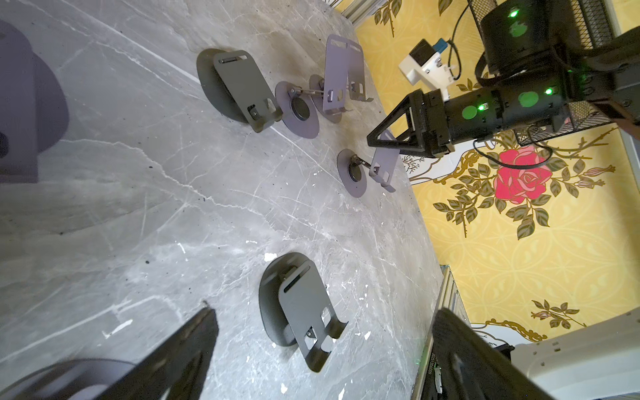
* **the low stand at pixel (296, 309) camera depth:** 217 millimetres
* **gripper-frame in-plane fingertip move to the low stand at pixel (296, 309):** left 24 millimetres; down 103 millimetres
